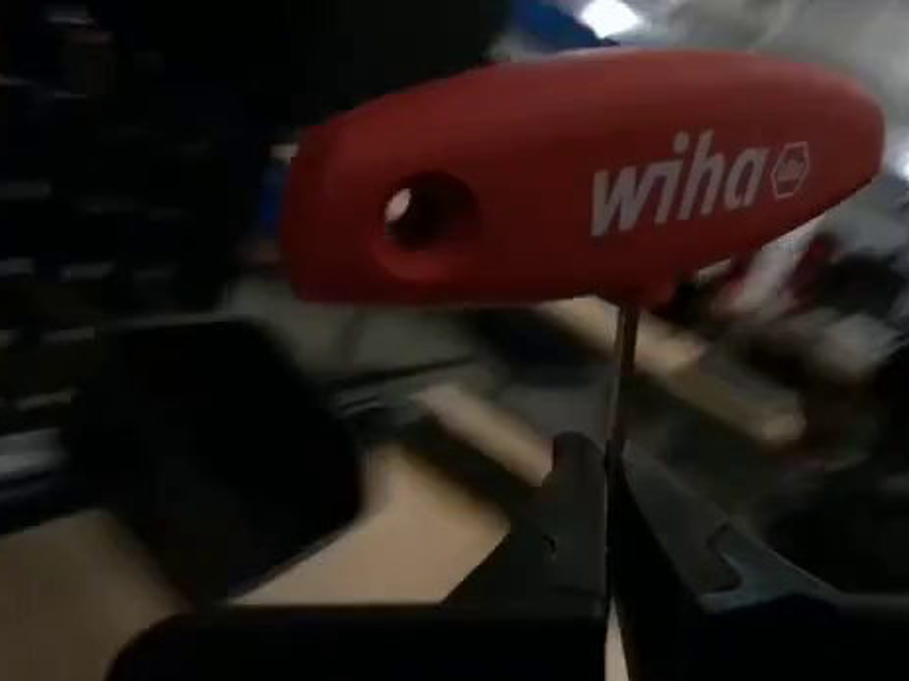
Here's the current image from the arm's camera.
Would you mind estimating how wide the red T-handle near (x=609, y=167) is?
About 3 cm.
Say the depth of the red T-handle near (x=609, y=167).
About 7 cm.
